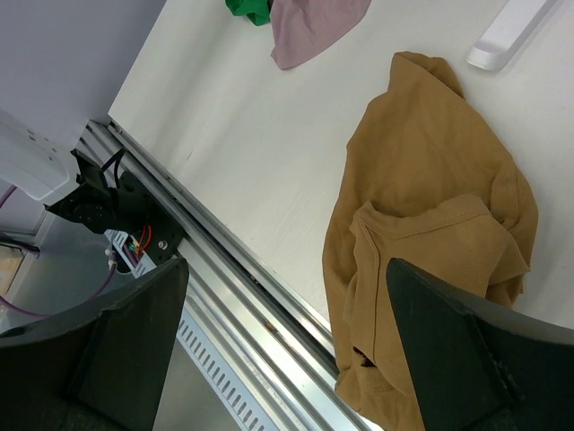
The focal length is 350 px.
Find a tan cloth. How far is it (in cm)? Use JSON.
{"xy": [475, 226], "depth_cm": 24.9}
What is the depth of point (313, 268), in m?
0.40
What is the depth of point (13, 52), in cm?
58.8
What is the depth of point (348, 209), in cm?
36.6
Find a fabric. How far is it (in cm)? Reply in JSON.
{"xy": [306, 26], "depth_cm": 45.0}
